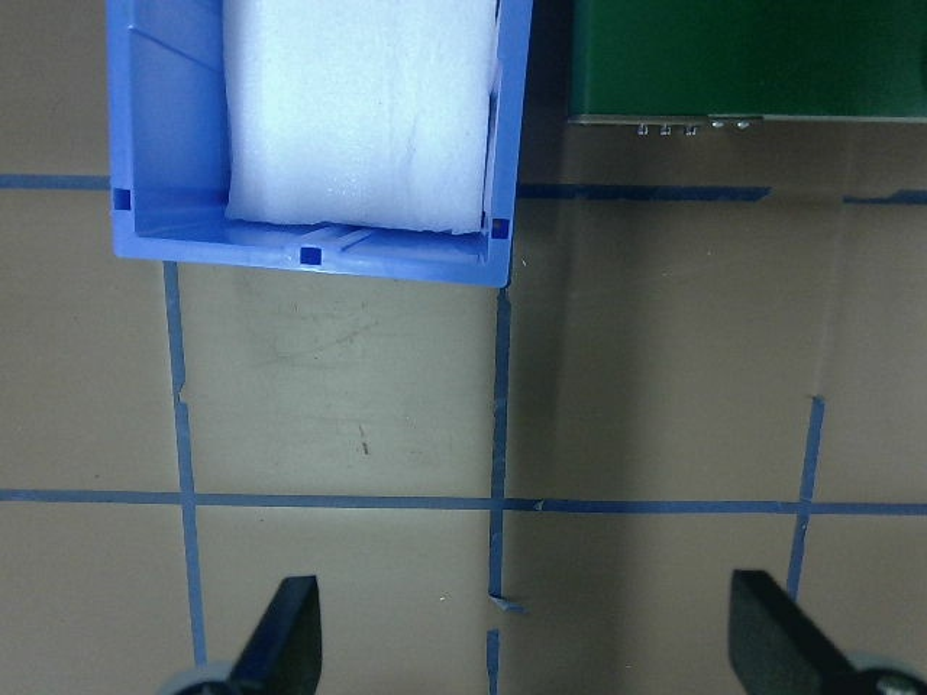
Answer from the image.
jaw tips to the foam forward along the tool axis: 28 centimeters
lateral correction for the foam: Left 8 centimeters
